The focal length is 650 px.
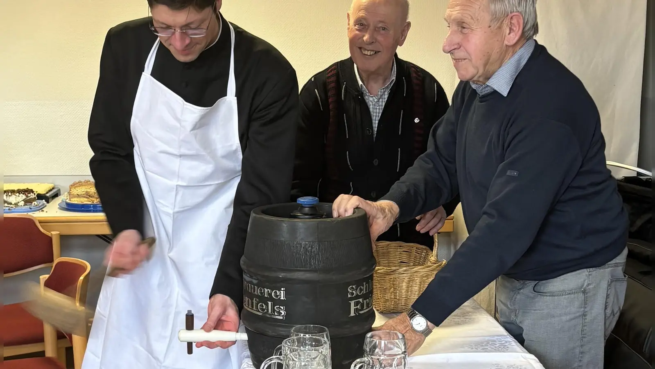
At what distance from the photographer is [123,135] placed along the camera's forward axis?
1.73 m

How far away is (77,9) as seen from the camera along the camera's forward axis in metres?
3.85

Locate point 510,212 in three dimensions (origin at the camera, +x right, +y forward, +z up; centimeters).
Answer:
(38, 134, -6)

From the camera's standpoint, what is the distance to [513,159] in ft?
4.50

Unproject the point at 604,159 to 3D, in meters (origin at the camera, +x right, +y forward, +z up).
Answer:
(0.64, 1.51, 0.06)

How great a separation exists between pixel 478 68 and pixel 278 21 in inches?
103

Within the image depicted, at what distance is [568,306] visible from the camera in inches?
60.9

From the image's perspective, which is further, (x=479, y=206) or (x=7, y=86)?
(x=7, y=86)

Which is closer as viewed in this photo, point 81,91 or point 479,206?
point 479,206

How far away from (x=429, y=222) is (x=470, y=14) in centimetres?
77

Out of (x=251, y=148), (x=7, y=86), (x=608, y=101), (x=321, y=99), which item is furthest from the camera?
(x=7, y=86)

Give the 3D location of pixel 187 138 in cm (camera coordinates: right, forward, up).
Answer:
(-36, 168, 12)

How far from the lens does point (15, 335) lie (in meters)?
2.69

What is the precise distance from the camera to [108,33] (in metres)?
1.72

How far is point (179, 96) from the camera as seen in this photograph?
1.67 metres

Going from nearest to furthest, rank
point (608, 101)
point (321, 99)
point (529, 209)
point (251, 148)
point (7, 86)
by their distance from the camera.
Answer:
point (529, 209) → point (251, 148) → point (321, 99) → point (608, 101) → point (7, 86)

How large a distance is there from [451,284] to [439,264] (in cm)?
30

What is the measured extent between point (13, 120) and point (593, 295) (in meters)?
3.54

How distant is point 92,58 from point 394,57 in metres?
2.20

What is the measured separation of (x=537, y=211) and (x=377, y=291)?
17.3 inches

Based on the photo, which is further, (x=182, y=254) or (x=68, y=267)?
(x=68, y=267)

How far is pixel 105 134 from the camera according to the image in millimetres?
1708

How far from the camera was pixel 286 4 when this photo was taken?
155 inches
